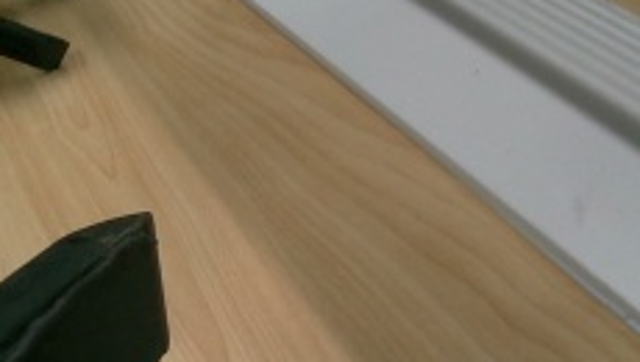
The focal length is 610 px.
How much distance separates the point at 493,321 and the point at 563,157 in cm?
9.1

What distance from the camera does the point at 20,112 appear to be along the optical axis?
15.85 inches

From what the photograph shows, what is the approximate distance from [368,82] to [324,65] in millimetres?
40

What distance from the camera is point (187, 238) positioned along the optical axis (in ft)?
1.043

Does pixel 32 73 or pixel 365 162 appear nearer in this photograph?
pixel 365 162

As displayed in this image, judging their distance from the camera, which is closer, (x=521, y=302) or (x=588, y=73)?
(x=521, y=302)

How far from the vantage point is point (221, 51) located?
40.8 centimetres

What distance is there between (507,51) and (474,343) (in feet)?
0.578

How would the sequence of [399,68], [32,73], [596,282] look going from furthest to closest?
[32,73], [399,68], [596,282]

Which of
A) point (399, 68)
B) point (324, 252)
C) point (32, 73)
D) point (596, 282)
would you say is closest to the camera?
point (596, 282)

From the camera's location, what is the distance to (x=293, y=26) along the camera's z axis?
39.2 centimetres

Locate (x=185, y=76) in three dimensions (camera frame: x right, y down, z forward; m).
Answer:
(-0.083, -0.066, 0.398)

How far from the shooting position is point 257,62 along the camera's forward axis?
394 millimetres

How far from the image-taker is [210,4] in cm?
44.3

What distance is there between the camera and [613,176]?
0.900ft

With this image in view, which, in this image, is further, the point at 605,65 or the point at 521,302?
the point at 605,65

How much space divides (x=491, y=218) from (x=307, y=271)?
9.3 cm

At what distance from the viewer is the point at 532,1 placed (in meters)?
0.367

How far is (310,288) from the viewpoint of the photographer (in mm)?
286

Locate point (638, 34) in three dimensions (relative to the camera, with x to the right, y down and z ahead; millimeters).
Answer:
(187, -86, 333)

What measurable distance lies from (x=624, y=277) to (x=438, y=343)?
85mm

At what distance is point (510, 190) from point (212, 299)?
0.492ft

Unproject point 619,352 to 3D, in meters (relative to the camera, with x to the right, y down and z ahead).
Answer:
(0.125, 0.072, 0.237)
